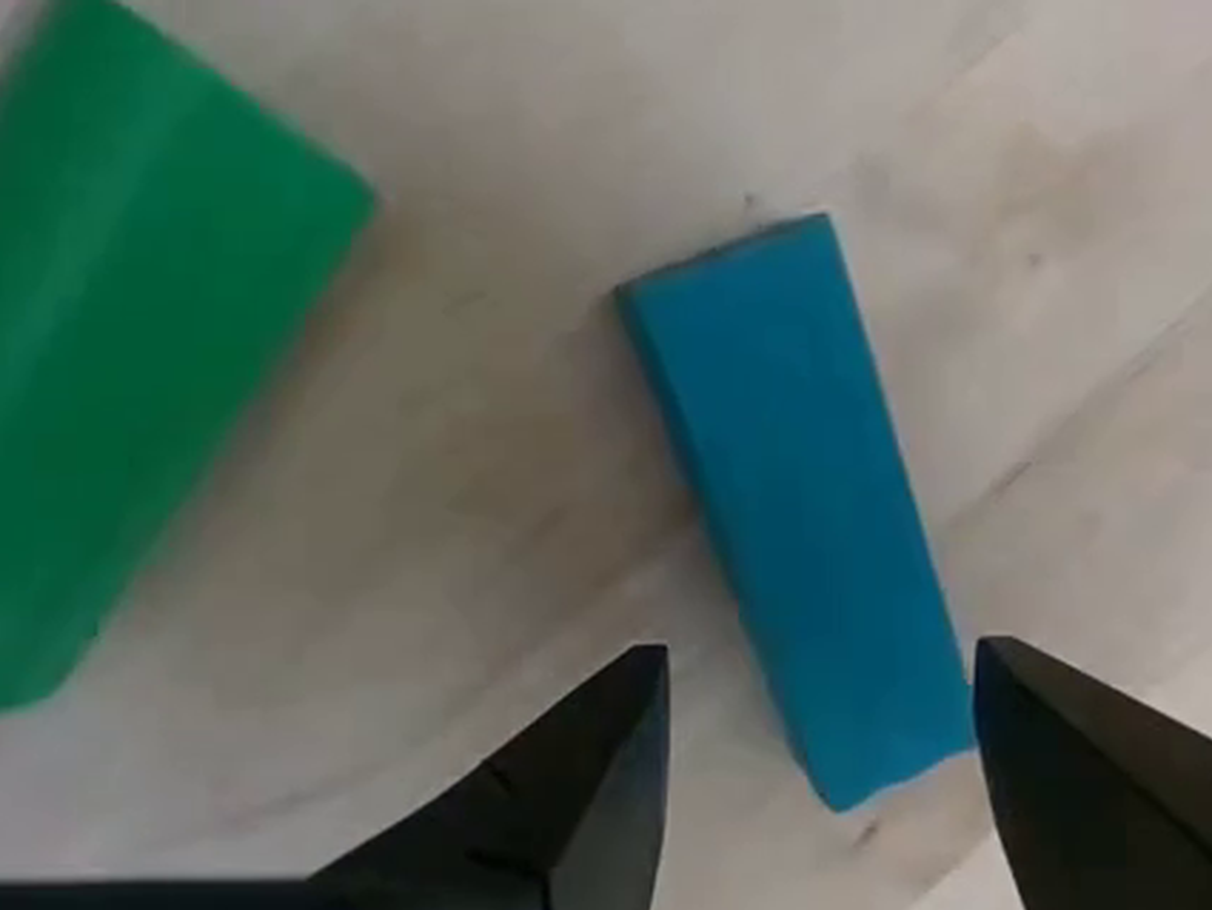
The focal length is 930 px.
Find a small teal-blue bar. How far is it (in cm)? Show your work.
Location: (799, 494)
Endpoints: (717, 248), (923, 771)
Span in pixels = sqrt((923 - 717)^2 + (771 - 248)^2) = 562 px
Physical span ≈ 7.2 cm
Distance from the camera = focal length * physical span / span in pixels = 930 * 7.2 / 562 = 11.9 cm
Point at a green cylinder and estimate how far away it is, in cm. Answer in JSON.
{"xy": [47, 403], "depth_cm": 7.9}
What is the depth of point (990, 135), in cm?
12.2
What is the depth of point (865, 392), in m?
0.111
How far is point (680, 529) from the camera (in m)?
0.124
